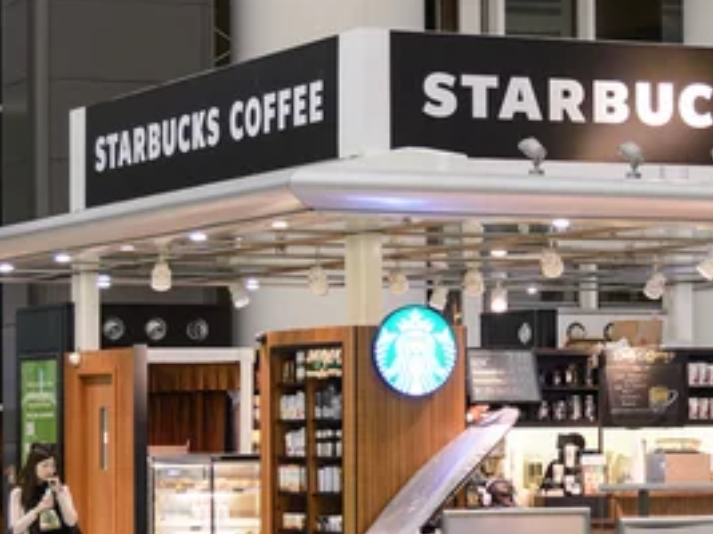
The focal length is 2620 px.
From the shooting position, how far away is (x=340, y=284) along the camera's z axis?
23.9 m

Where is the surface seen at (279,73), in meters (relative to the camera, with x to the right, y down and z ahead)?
(-0.48, -1.21, 16.49)

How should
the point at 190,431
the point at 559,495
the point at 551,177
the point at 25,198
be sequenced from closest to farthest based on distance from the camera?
1. the point at 551,177
2. the point at 559,495
3. the point at 190,431
4. the point at 25,198

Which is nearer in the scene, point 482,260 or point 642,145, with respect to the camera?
point 642,145

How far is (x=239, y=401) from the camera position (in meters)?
20.3

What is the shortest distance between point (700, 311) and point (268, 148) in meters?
13.3

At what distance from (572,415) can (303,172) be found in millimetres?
5973

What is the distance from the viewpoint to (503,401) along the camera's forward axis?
1856cm

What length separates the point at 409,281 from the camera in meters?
24.0

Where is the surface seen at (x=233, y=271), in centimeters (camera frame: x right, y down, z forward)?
(-100, 3, 2132)

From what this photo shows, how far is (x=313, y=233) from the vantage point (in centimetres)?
1733

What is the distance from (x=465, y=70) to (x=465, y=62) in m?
0.05

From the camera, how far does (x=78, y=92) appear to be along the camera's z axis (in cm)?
2727

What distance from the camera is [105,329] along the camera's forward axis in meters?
23.2

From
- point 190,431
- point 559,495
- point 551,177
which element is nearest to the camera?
point 551,177

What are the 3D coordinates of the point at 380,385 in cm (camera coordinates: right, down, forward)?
(14, 71, 1572)

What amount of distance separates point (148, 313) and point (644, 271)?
15.4ft

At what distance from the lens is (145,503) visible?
19.0 m

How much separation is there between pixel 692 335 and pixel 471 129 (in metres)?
13.4

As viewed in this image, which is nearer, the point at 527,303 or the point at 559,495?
the point at 559,495

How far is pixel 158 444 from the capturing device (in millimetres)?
21625

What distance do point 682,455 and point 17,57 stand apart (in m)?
11.6

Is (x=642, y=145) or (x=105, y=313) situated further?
(x=105, y=313)
